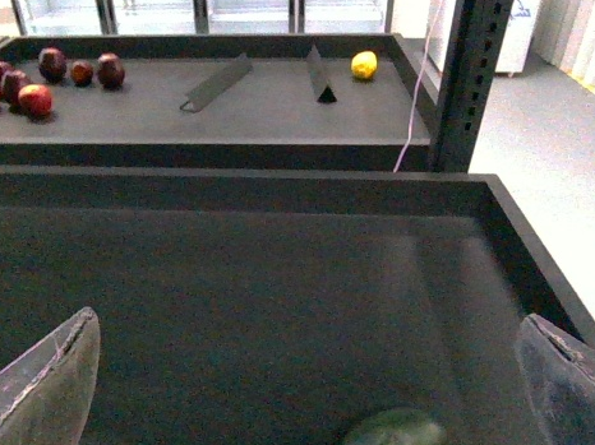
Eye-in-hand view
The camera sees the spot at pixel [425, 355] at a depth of 0.621 m.
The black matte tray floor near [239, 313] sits 0.666 m from the camera.
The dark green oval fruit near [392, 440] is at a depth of 0.477 m.
